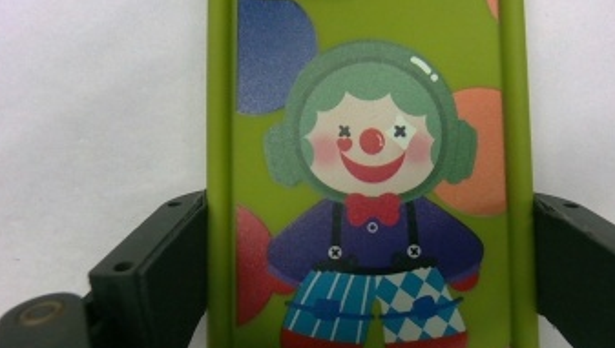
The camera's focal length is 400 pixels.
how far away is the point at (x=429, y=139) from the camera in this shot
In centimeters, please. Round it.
8 cm
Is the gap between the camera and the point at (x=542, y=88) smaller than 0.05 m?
no
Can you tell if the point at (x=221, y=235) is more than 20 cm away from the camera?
no
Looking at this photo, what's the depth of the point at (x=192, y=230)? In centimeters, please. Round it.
8 cm
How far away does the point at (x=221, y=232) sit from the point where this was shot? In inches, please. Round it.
3 in
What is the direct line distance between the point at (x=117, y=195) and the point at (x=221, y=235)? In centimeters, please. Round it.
4 cm
